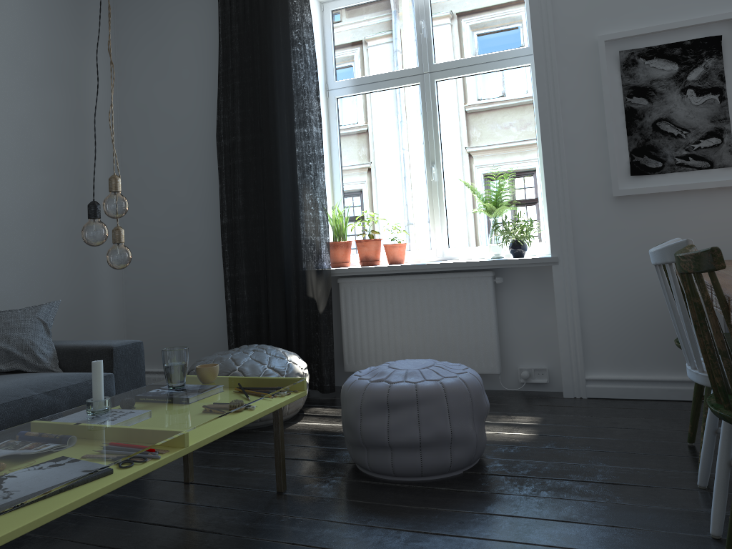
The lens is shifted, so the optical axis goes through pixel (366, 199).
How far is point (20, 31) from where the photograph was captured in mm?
4101

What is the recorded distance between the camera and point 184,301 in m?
4.50

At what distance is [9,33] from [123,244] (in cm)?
285

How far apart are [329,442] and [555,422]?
107 centimetres

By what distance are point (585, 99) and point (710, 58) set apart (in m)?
0.64

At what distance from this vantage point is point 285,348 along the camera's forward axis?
13.2 feet

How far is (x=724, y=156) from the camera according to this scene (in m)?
3.22

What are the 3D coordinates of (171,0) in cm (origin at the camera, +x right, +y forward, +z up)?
(-145, 469, 148)

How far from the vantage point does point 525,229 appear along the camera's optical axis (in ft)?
12.2

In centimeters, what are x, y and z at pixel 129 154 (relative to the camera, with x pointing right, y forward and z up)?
(-179, 477, 34)

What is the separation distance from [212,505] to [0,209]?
255 cm

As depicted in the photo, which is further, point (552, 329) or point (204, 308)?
point (204, 308)

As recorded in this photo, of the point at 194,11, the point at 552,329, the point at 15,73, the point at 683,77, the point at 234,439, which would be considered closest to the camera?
the point at 234,439

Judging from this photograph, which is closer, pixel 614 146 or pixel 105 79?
pixel 614 146

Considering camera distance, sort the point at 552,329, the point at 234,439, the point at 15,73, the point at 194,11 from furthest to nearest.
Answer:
1. the point at 194,11
2. the point at 15,73
3. the point at 552,329
4. the point at 234,439

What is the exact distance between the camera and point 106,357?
3.09 m

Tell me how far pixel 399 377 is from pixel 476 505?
1.81 ft

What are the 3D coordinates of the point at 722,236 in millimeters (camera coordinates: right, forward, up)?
(1816, 3208, -188)

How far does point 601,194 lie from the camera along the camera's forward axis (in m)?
3.44

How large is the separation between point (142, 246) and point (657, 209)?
3.48 metres

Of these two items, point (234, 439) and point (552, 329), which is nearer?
point (234, 439)

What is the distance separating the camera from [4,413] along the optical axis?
8.18ft

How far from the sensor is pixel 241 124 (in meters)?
4.21
